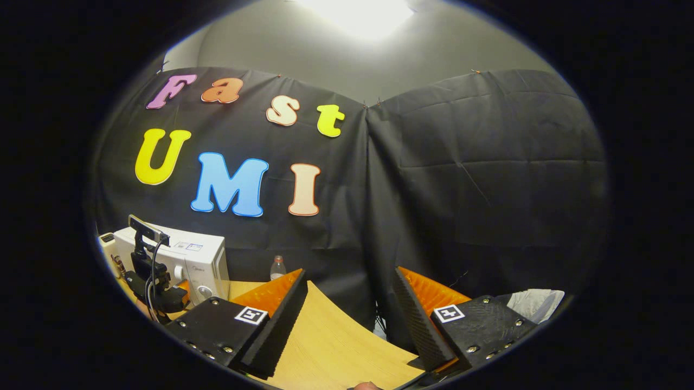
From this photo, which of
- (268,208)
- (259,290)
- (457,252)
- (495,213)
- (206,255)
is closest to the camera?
(259,290)

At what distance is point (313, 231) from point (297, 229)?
87 mm

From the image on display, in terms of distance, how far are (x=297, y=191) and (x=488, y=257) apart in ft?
3.042

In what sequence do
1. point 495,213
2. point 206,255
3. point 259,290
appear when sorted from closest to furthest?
point 259,290, point 206,255, point 495,213

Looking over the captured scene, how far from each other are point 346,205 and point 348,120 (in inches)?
25.32

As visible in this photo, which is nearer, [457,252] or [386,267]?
[457,252]

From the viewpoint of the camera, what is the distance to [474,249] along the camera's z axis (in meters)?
0.529

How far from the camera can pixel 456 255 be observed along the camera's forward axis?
58.6cm

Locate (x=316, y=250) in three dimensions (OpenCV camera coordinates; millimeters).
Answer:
(-175, 314, 875)

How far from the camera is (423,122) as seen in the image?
0.751m

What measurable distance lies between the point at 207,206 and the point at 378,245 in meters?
0.853

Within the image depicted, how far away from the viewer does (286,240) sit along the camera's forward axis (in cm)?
79.0

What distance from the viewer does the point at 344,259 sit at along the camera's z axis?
36.29 inches

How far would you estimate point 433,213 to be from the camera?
687mm

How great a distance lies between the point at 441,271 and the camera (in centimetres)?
64.4

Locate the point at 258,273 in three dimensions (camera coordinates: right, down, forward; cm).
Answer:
(-43.8, 40.8, 68.3)

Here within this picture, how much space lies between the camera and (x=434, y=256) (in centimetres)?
68.6

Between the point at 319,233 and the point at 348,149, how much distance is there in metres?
0.591

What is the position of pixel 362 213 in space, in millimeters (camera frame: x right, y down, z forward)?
(77, 96, 965)

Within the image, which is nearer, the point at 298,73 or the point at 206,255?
the point at 206,255

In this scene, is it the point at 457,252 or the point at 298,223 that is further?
the point at 298,223

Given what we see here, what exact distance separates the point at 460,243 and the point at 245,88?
54.44 inches

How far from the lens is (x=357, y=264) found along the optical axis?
0.932 meters
